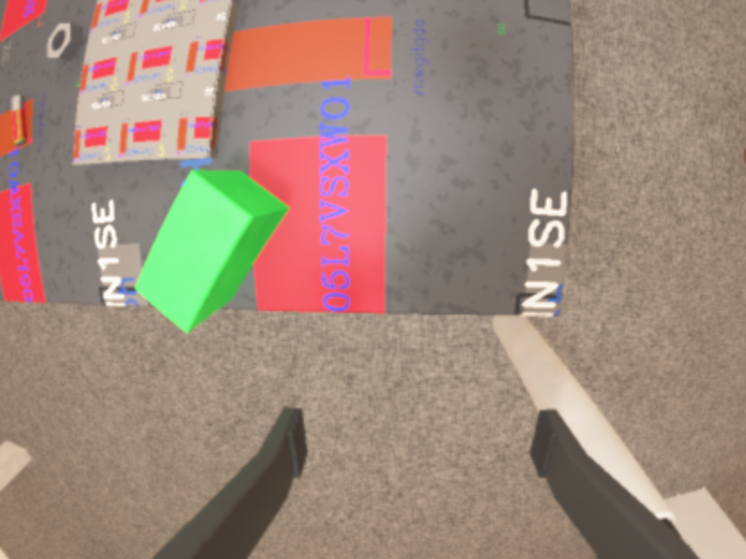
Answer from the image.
Input: What about the nut, within 800 mm of the jaw tips? Yes or no?
Output: yes
Input: How much higher or lower than the tool line is the battery, as seen by the wrist camera in mm?
Output: up: 195 mm
Input: Operator question: is the book to the gripper's left in this view? Yes or no?
Output: yes
Input: What is the remaining forward travel for the fingers to reach the book in mm?
Output: 116 mm
Input: How far left/right must the TCP travel to sit in line with the block in mm?
Output: left: 110 mm
